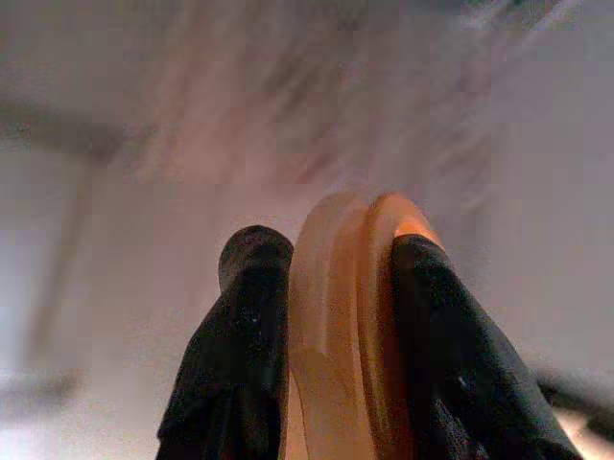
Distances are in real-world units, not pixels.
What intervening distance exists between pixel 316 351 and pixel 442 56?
825 mm

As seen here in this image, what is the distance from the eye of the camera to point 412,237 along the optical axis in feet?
0.292

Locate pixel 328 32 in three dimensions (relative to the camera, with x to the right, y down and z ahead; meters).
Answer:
(0.031, -0.383, 0.735)

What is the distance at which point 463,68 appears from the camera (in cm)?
76.2

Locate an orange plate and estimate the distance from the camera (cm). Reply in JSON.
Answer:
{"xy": [345, 316], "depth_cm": 7.1}

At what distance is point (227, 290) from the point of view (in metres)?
0.070

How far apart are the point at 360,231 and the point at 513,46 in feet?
2.874

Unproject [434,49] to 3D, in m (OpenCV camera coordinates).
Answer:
(0.239, -0.361, 0.759)

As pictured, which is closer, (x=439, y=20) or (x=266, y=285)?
(x=266, y=285)

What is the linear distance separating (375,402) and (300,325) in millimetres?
18

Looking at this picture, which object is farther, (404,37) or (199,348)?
(404,37)

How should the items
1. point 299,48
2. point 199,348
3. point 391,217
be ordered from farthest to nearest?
point 299,48 > point 391,217 > point 199,348

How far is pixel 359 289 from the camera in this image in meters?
0.074

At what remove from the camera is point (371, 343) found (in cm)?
6.7

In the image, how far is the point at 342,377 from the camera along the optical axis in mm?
66

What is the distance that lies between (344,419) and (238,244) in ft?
0.161

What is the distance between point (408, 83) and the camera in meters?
0.747

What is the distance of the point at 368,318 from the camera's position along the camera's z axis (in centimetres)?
6.9
